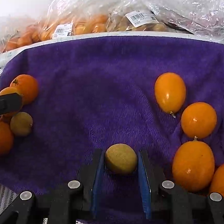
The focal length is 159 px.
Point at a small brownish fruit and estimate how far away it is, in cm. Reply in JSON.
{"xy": [121, 158], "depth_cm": 10.9}
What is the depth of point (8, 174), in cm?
10.1
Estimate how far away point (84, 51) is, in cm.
21.6
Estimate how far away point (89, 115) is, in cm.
16.1
